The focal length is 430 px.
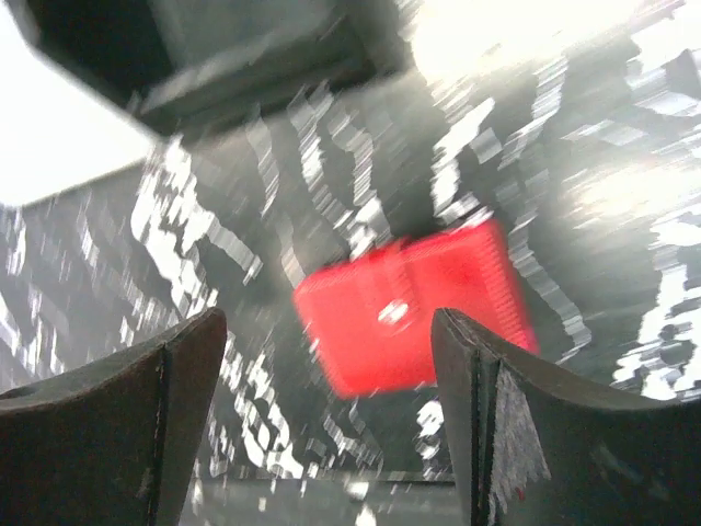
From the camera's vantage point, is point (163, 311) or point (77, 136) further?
point (163, 311)

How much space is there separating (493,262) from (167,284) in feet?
0.678

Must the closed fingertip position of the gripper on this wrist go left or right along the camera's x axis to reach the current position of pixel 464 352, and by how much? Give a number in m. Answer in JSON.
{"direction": "right", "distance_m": 0.037}

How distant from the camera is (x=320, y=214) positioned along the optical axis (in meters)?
0.228

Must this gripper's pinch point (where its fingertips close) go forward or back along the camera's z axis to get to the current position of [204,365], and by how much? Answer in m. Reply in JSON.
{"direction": "back", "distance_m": 0.027}

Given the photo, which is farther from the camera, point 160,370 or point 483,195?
point 483,195

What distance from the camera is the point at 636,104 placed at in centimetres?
16.6

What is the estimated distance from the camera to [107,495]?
73mm

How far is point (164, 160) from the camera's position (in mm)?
248

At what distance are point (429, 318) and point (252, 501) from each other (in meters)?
0.246

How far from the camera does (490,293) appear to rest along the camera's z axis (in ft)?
0.640

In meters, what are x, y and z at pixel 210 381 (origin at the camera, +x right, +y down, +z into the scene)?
(-0.042, 0.034, 0.129)

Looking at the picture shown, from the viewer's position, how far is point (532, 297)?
0.681 ft

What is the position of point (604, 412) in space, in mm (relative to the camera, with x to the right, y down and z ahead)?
(31, 18, 53)

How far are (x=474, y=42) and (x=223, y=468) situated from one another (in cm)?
33.6

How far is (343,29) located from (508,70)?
0.072 m

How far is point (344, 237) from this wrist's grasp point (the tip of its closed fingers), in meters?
0.086

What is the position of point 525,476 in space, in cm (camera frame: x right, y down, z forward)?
(3.1, 3.7, 7.5)

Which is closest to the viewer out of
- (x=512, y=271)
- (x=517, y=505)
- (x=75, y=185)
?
(x=517, y=505)

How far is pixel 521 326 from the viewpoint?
0.684ft

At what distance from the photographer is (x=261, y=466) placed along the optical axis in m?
0.322

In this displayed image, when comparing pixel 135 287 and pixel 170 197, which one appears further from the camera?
pixel 135 287

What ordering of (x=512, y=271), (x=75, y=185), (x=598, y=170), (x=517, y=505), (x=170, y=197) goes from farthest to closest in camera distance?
(x=75, y=185) → (x=170, y=197) → (x=512, y=271) → (x=598, y=170) → (x=517, y=505)

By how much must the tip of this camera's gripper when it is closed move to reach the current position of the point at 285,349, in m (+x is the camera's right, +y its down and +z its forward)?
(-0.033, 0.035, 0.121)

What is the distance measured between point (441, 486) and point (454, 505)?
0.057 ft

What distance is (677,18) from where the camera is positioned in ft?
0.502
